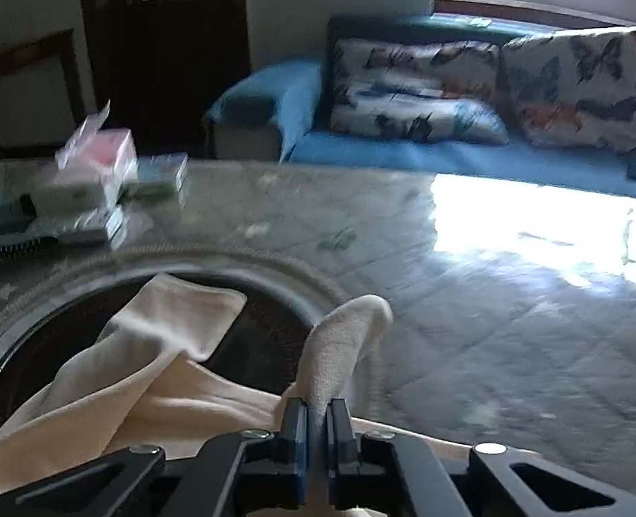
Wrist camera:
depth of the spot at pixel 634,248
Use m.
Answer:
approximately 0.40 m
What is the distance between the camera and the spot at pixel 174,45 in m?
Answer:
approximately 2.26 m
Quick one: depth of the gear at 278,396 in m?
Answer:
There isn't a gear in this view.
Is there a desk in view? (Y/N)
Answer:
Y
